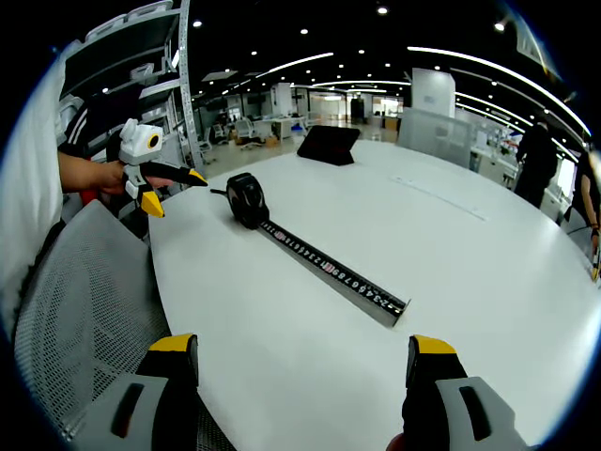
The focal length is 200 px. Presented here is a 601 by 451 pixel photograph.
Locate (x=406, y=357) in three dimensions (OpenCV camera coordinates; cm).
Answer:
(9.8, 11.2, 14.6)

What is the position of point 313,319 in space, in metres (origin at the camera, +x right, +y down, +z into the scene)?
(0.010, 0.082, 0.190)

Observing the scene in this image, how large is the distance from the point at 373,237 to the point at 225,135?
216.87 inches

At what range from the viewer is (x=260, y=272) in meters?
0.247

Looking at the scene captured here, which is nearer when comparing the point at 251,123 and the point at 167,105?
the point at 167,105

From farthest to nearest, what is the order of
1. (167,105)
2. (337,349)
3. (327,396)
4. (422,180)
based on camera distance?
(167,105) → (422,180) → (337,349) → (327,396)

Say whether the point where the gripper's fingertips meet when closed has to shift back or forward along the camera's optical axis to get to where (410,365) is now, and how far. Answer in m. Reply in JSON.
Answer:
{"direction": "back", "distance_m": 0.044}

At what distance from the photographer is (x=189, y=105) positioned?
699mm

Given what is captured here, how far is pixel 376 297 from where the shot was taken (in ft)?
0.628

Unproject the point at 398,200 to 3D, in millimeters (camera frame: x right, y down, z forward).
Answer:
(206, -83, 388)

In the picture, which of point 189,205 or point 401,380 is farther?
point 189,205

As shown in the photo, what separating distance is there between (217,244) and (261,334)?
175 mm

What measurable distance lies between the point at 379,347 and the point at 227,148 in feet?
16.475

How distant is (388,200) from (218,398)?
16.92 inches

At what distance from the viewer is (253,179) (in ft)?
1.002

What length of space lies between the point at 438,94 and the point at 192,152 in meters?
5.032

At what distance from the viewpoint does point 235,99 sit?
14.444 ft

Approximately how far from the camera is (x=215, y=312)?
199 millimetres

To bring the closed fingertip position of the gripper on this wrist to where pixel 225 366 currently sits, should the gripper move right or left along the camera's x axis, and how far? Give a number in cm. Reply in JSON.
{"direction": "left", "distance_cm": 7.6}

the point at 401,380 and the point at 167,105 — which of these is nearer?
the point at 401,380

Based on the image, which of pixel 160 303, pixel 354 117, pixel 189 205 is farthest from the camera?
pixel 354 117

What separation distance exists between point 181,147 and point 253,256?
1161mm

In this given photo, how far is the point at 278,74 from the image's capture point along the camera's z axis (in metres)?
4.216

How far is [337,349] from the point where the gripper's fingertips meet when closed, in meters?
0.062

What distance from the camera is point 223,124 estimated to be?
453.7cm

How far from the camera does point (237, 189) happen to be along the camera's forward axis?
30.2 cm

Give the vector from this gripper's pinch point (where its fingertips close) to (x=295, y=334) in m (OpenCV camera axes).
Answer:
(-0.011, 0.031, 0.053)
